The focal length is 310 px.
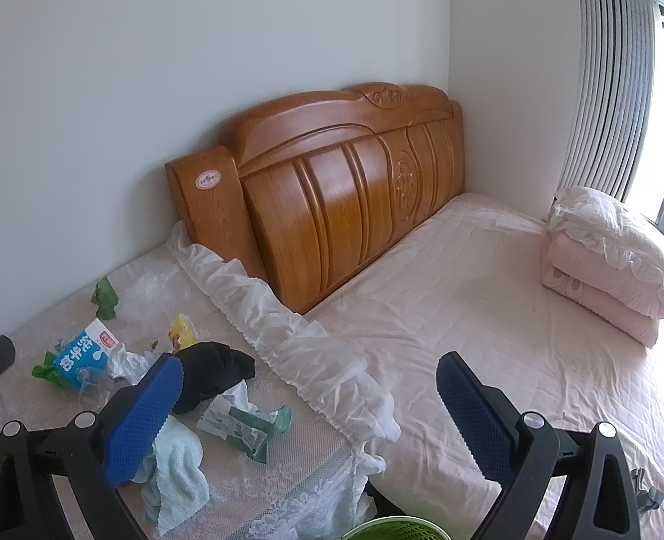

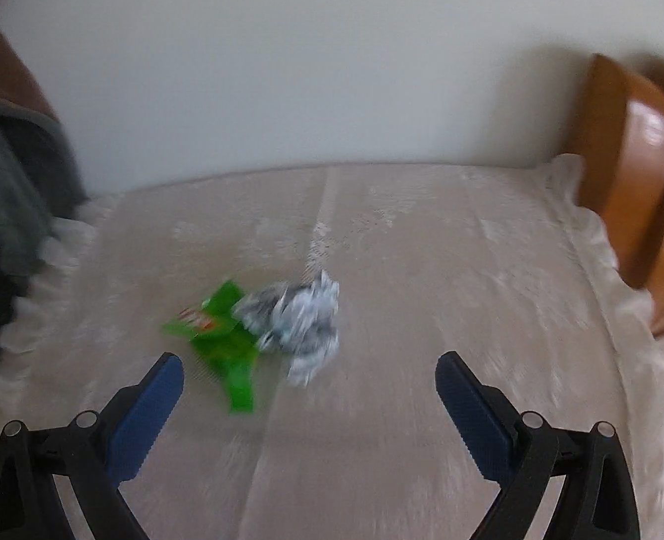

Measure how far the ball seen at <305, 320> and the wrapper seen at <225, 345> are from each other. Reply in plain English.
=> Best guess: 5.7 cm.
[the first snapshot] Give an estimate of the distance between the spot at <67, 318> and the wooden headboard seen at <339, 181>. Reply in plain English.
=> It comes to 76.4 cm.
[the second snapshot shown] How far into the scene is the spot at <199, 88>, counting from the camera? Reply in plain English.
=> Looks like 27.9 cm.
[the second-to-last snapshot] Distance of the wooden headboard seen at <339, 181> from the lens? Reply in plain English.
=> Its depth is about 83.3 cm.
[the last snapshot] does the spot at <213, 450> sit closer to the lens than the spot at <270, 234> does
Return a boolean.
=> true
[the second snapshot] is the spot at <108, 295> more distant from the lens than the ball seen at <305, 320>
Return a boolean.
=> true
